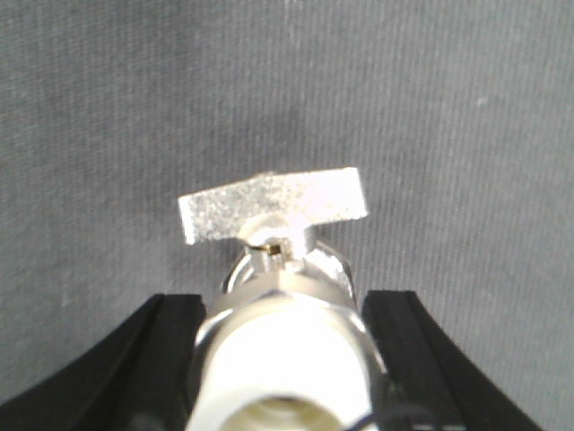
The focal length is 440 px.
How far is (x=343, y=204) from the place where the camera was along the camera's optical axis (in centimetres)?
12.2

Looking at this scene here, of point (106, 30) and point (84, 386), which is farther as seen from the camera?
point (106, 30)

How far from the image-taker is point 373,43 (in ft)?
0.487

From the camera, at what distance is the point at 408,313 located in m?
0.098

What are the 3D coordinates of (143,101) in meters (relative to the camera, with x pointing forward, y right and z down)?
(0.154, -0.046, -0.033)

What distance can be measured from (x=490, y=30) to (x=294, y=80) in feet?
0.214

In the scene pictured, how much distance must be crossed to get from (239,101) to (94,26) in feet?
0.175

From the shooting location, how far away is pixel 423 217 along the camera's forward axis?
0.160 m

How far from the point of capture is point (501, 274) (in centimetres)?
16.2

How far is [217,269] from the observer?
0.163m

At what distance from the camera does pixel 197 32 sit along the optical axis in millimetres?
149

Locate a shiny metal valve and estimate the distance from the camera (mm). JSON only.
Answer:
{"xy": [273, 207], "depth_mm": 119}

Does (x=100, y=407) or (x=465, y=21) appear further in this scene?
(x=465, y=21)

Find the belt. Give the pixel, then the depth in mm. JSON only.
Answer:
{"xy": [108, 108], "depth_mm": 154}

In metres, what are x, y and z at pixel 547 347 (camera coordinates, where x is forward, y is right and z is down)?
(0.166, 0.101, 0.056)

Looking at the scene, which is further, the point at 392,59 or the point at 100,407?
the point at 392,59

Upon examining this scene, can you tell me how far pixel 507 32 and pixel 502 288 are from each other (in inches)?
3.51

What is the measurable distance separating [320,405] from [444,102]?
109 mm

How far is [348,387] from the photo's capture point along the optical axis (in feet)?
0.290
